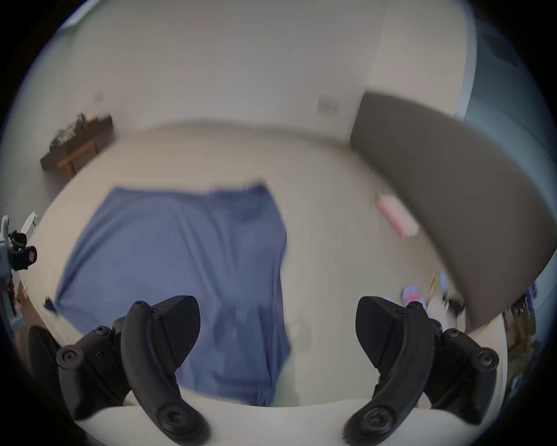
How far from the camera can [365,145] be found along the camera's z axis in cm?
99.1

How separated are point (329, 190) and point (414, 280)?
1.470 ft

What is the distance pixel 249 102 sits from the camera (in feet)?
3.30

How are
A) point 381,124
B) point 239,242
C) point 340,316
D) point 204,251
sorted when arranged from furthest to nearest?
1. point 381,124
2. point 239,242
3. point 204,251
4. point 340,316

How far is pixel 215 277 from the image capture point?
316mm

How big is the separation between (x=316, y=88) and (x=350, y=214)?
1058mm

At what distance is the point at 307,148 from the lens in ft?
3.00

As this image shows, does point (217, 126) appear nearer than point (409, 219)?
No

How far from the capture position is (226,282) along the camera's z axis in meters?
0.32

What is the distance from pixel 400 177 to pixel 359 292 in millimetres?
706

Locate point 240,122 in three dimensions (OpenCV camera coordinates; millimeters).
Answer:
(-300, -789, 1113)

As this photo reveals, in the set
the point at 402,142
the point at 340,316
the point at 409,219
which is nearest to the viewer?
the point at 340,316

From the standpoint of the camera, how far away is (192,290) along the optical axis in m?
0.29

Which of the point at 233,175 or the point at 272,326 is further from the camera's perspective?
the point at 233,175

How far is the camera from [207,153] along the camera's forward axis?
0.70 meters

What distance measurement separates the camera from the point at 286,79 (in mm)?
896

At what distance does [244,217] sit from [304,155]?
55.8 cm

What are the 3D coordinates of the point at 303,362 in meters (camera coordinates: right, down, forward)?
(0.045, 0.250, 0.224)

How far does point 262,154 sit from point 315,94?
0.76 meters

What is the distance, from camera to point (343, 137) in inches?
48.33

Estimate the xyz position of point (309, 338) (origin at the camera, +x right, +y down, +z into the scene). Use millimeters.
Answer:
(57, 217, 259)

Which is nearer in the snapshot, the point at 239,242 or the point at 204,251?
the point at 204,251

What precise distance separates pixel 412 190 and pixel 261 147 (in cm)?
80.3
